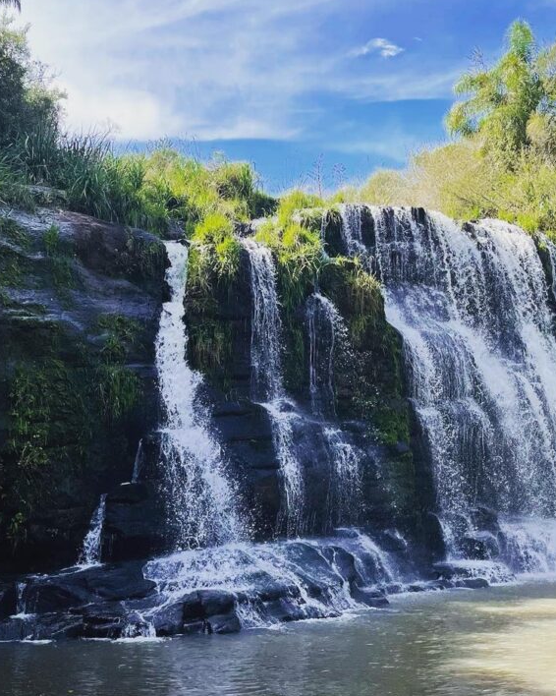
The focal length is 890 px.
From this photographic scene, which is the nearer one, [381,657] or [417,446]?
[381,657]

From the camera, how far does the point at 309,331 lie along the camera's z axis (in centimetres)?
1560

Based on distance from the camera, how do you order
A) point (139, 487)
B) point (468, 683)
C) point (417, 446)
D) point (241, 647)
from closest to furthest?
1. point (468, 683)
2. point (241, 647)
3. point (139, 487)
4. point (417, 446)

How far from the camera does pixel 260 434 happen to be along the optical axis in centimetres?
1373

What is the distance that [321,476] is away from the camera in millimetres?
13816

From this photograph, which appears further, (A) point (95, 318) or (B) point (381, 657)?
(A) point (95, 318)

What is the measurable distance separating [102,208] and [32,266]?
12.5 ft

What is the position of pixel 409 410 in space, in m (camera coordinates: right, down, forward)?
(2.29, 1.08, 15.39)

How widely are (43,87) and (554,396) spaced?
17261 mm

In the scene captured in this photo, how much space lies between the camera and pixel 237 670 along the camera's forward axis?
791 centimetres

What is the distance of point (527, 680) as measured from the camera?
7.01 metres

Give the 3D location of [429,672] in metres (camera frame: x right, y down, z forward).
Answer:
(1.27, 2.70, 7.45)

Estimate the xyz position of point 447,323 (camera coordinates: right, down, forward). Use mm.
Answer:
(3499, -496, 18127)

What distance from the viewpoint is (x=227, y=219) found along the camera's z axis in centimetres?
1770

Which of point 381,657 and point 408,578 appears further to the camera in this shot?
point 408,578

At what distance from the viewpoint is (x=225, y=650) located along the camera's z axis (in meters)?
8.96

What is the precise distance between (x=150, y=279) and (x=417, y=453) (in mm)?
5494

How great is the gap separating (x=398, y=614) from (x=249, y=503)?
3354 millimetres

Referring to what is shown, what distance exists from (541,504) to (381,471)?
3.79 metres

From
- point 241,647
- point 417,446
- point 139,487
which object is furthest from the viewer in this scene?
point 417,446

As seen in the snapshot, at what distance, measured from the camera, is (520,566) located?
14266 mm

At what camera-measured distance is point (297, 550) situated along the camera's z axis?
1236cm

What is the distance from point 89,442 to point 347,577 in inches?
166
